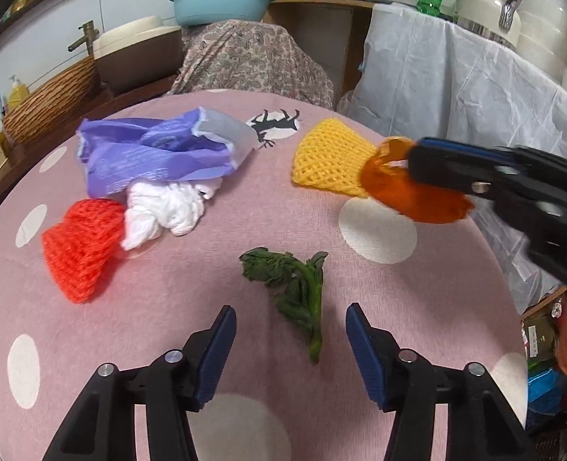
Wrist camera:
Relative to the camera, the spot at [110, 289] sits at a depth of 149 millimeters.
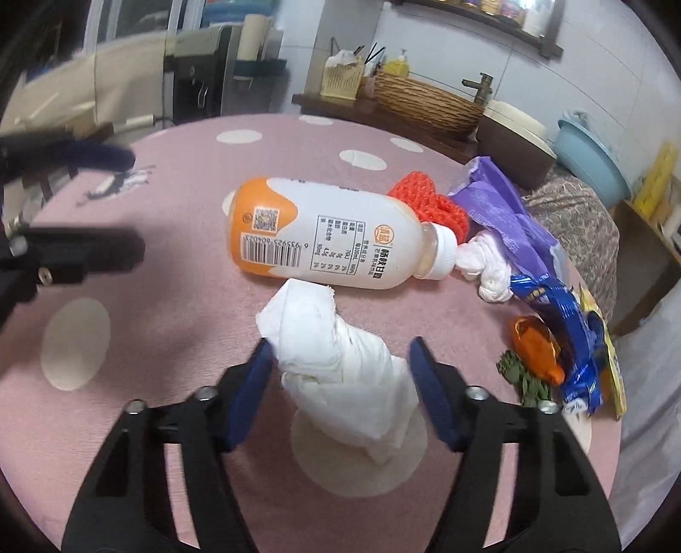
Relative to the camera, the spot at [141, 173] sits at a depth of 229 millimeters.
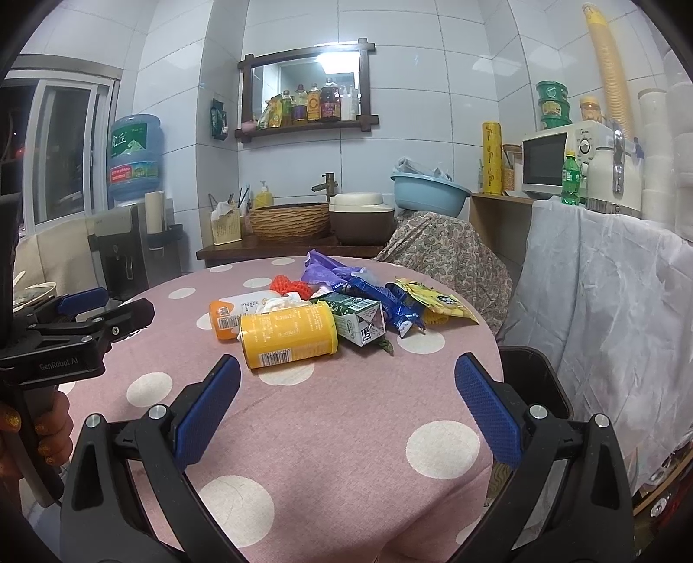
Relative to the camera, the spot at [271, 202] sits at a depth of 1358 millimeters.
